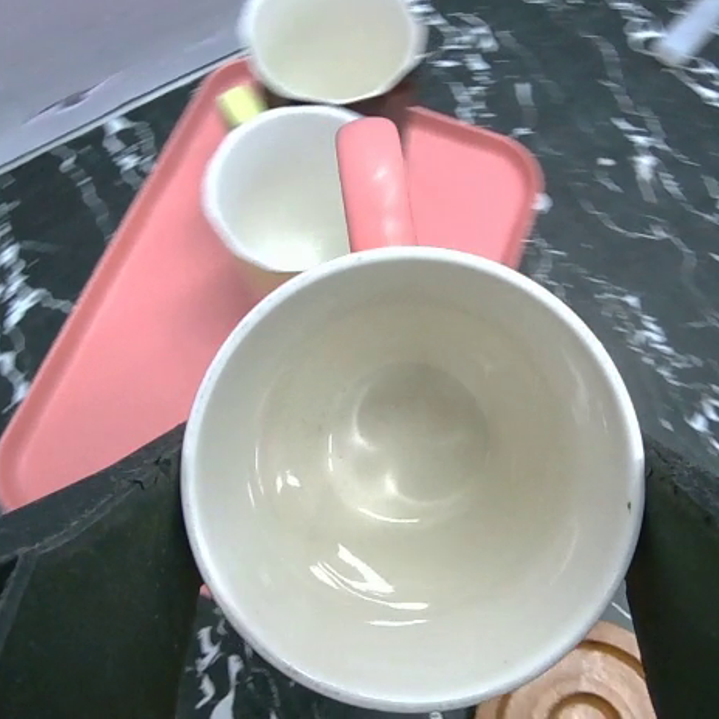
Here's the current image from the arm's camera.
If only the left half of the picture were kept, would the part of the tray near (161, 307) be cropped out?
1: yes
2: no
2

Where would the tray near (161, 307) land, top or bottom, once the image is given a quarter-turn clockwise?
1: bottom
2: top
2

